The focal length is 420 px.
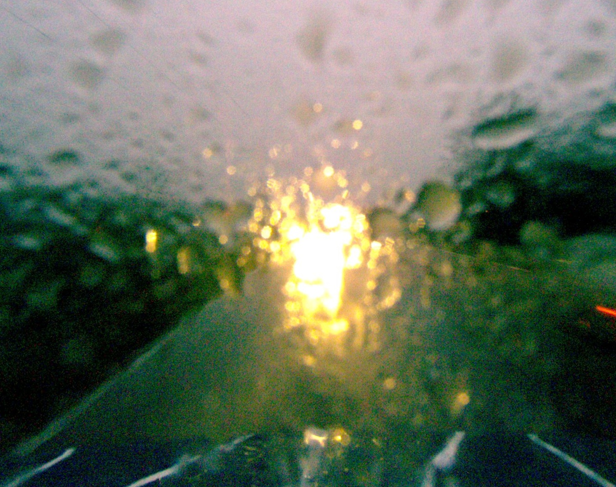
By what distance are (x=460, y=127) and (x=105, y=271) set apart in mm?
31861

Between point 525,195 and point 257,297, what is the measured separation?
17416 mm

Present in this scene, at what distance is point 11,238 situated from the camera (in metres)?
9.40

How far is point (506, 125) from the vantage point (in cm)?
3290

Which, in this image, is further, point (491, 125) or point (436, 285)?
point (491, 125)

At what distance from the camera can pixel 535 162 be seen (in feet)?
70.1

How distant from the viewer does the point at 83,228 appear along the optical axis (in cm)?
1189

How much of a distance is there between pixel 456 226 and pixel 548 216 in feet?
60.4

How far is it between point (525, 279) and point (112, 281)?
11.9m

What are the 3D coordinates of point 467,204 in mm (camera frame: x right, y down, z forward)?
(14412, -3512, 36557)

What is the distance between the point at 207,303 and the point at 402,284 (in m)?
4.71

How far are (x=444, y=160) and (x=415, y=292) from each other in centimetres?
3040

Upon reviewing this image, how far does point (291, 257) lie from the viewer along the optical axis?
2.56m

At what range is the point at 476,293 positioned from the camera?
8.94 metres

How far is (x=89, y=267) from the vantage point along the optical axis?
34.9ft

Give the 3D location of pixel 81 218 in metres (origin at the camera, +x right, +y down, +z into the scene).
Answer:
(-5.85, -0.68, 11.09)

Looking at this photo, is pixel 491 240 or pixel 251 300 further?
pixel 491 240

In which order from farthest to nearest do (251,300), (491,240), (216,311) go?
(491,240), (251,300), (216,311)

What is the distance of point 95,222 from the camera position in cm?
1134

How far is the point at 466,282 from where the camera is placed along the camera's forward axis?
10.4 m

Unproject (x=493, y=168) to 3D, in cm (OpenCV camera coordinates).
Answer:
(1365, -547, 2952)

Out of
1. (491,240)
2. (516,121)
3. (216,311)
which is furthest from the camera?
(516,121)
